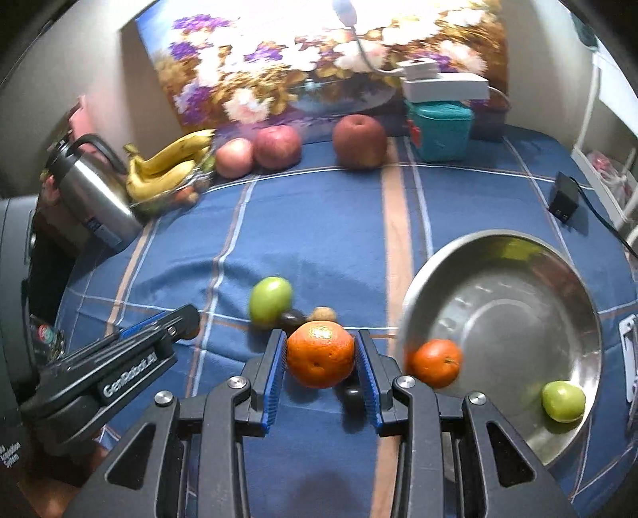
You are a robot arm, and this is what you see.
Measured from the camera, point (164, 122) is 353 millimetres away.
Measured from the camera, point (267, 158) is 339 millimetres away.
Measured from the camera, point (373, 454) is 161 millimetres away.
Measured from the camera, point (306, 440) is 179 millimetres away.
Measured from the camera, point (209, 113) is 345 millimetres away.
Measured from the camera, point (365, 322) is 218 millimetres away.
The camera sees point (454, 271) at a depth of 204 millimetres.
